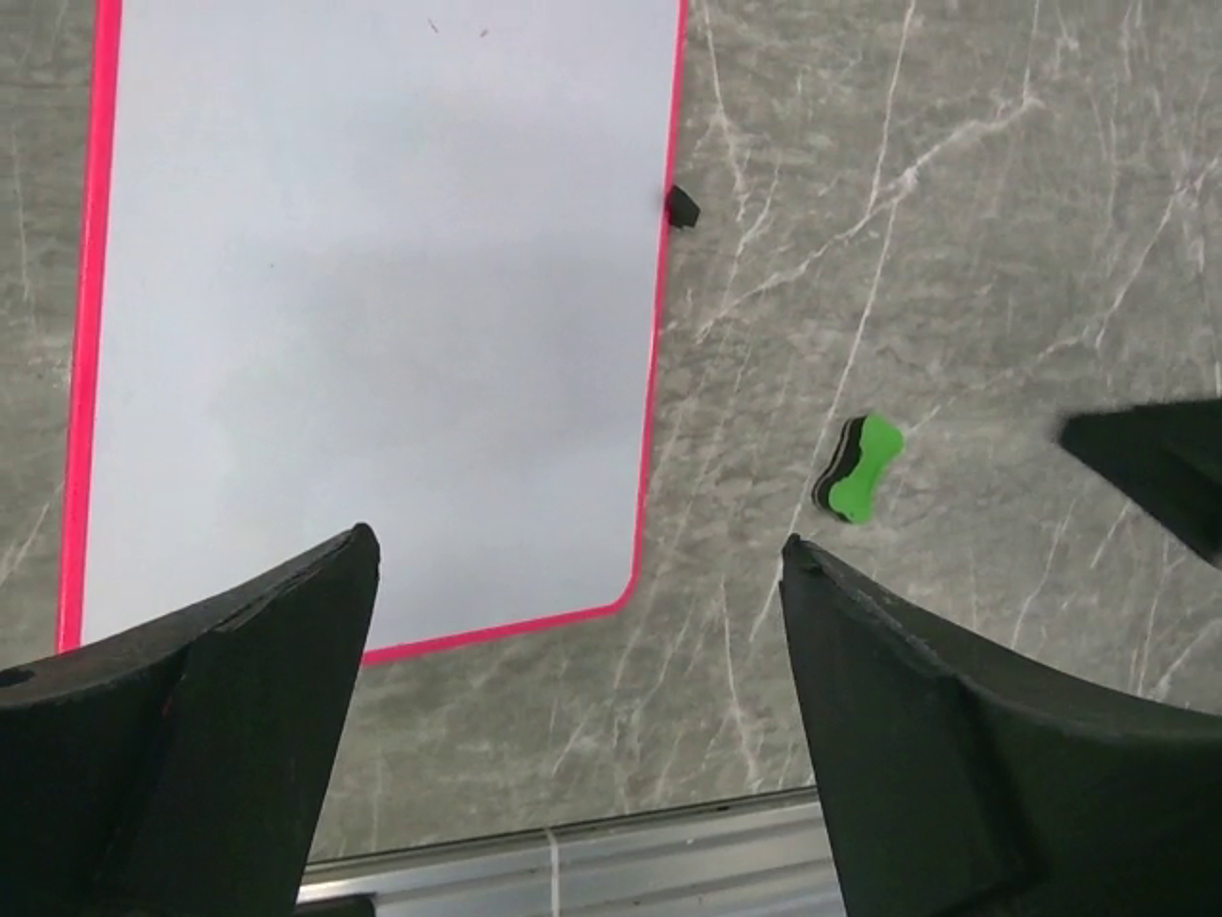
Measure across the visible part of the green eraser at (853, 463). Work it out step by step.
Real size ≈ 3.4 cm
Edges: (834, 454), (880, 478)
Apparent size = sqrt((880 - 834)^2 + (478 - 454)^2) = 52 px
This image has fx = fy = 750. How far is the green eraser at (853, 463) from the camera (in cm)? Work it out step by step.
Distance = focal length * real size / apparent size = 750 * 3.4 / 52 = 49.0 cm
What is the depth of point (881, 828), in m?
0.096
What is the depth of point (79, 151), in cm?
38.4
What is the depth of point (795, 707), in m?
0.512
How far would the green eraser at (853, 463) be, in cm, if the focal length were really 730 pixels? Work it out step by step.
Distance = focal length * real size / apparent size = 730 * 3.4 / 52 = 47.7 cm
